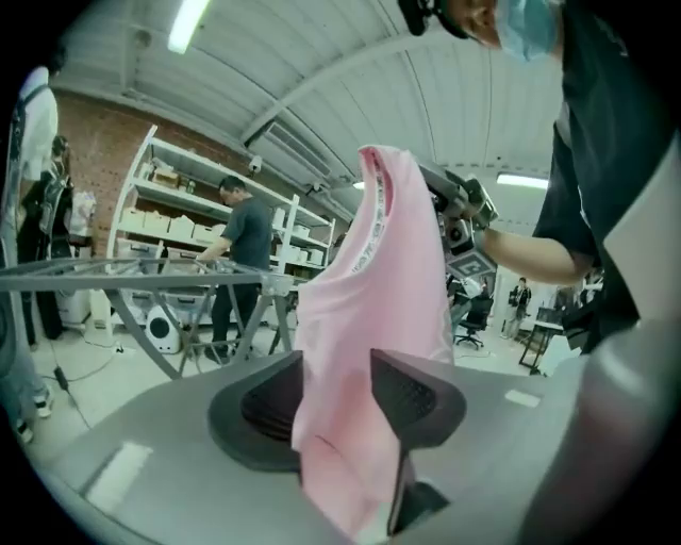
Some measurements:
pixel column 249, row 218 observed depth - 39.0 inches
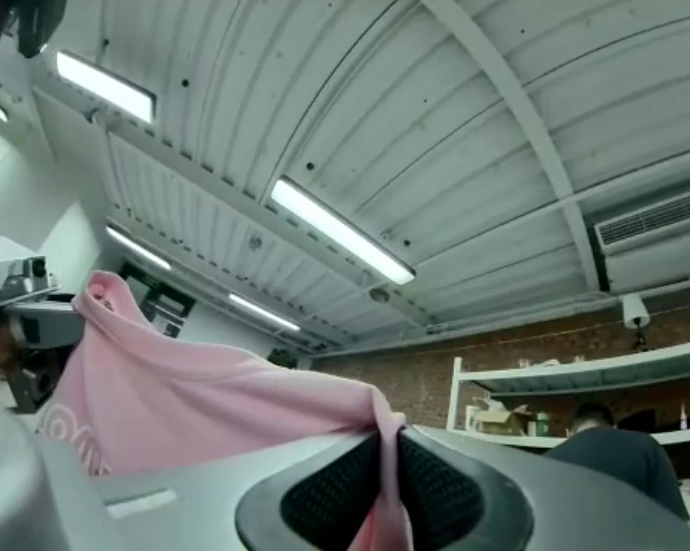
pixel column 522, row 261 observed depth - 66.4 inches
